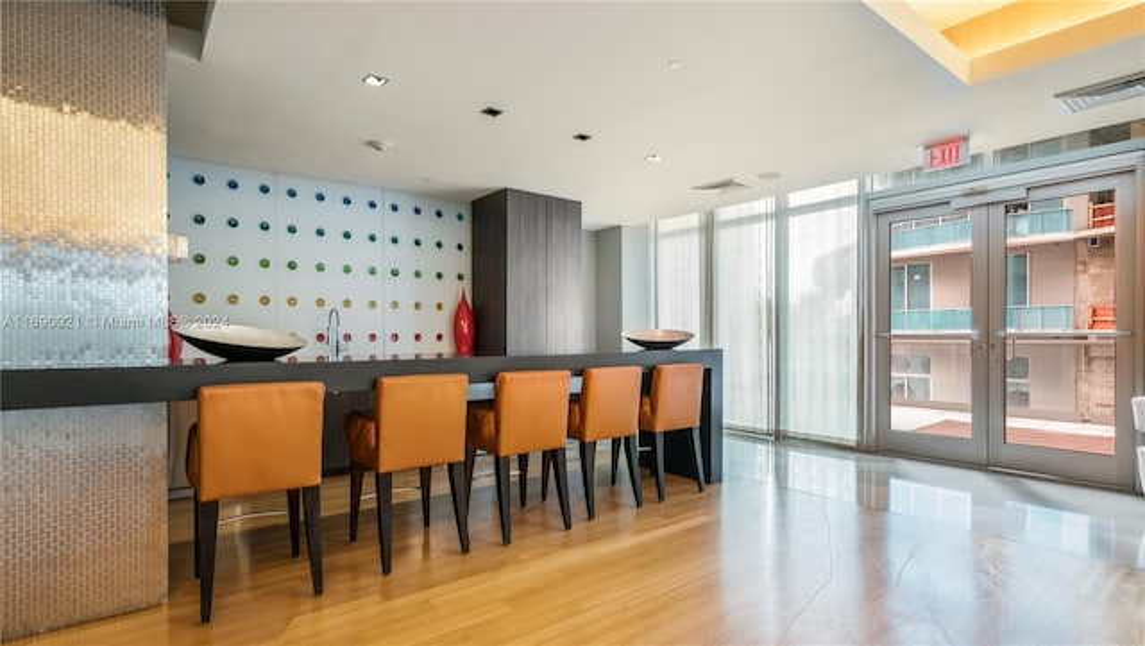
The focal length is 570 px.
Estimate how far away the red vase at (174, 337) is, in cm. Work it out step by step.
Edge pixels: (172, 310), (171, 364)
Real size ≈ 34.3 cm
Size in the image = sqrt((172 - 171)^2 + (364 - 310)^2) = 54 px
Distance = focal length * real size / size in the image = 570 * 34.3 / 54 = 362.1 cm
